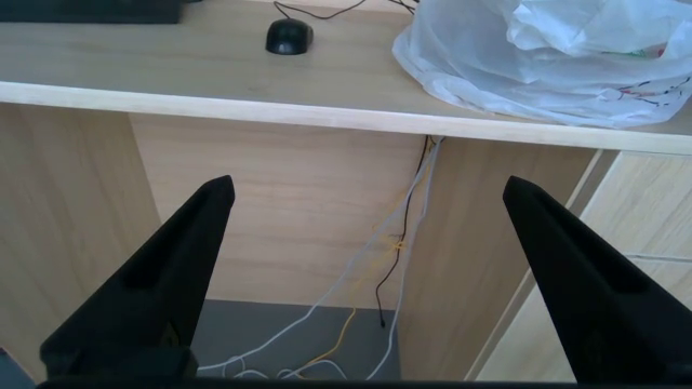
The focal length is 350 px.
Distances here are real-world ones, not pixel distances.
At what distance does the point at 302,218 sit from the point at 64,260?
527 mm

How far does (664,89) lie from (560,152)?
4.31 inches

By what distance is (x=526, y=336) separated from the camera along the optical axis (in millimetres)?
499

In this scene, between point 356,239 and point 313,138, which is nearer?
point 313,138

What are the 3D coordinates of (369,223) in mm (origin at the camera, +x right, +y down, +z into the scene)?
(78, 62, 973)

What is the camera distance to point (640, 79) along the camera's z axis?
0.868 feet

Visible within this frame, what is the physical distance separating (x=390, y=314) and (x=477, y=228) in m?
0.672

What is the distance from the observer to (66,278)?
26.40 inches

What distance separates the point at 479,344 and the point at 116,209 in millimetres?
786

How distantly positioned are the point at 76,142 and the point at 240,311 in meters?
0.732

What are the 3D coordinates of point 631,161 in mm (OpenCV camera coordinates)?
(275, -37, 323)

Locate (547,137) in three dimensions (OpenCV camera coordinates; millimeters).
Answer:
(182, -55, 303)

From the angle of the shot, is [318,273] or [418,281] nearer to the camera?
[418,281]

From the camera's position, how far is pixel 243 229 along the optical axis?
101.5cm

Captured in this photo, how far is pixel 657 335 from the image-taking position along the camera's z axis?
0.223 ft

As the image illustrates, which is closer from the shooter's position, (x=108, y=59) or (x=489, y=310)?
(x=108, y=59)

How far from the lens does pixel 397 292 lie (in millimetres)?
1113

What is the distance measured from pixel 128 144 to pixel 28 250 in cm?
30.3

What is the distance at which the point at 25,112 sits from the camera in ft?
1.791

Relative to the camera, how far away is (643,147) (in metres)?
0.308

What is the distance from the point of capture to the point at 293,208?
954 millimetres

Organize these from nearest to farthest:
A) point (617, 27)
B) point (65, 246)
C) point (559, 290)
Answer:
point (559, 290), point (617, 27), point (65, 246)

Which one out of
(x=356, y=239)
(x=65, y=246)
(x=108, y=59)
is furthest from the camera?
(x=356, y=239)
